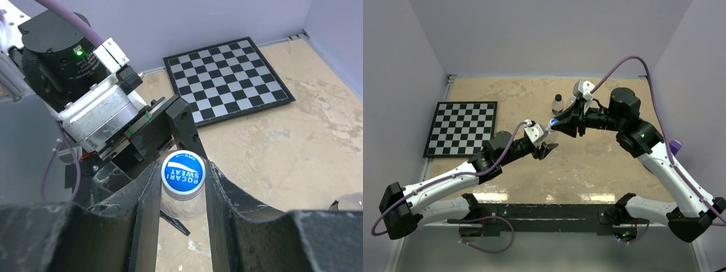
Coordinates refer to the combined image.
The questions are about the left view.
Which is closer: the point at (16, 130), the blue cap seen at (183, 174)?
That would be the blue cap seen at (183, 174).
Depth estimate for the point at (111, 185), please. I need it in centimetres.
18.2 cm or so.
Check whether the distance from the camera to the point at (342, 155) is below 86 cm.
yes
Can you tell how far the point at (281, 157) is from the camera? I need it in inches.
It's roughly 21.7 in from the lens.
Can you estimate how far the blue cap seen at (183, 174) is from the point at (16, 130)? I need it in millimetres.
It's about 723 mm.
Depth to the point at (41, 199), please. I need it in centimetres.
Close to 53.5 cm.
